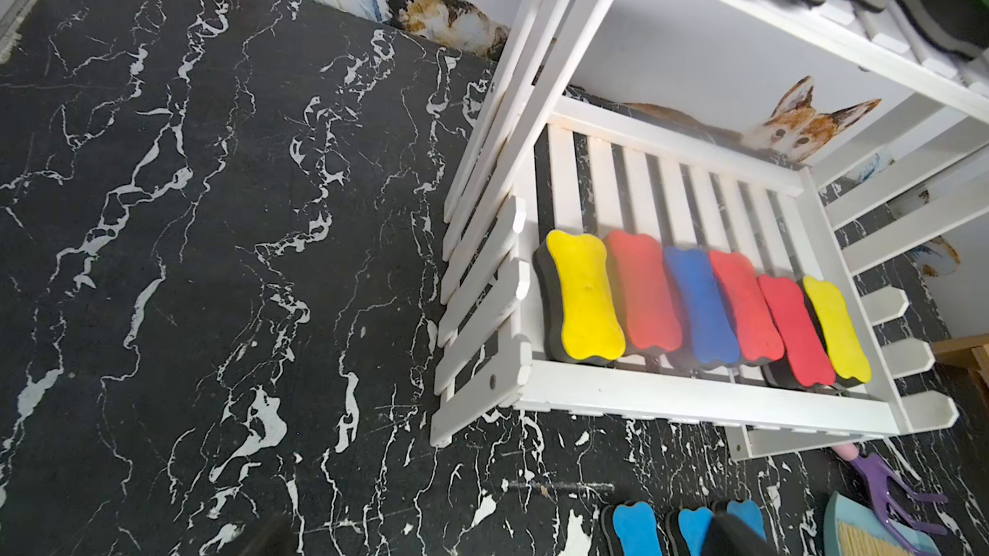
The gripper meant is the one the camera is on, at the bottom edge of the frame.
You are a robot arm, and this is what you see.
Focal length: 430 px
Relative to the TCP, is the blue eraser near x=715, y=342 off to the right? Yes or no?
Yes.
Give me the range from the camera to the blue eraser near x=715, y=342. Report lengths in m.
Approximately 0.247 m.
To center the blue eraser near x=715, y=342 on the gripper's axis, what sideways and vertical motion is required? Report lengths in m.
0.122 m to the right and 0.047 m down.
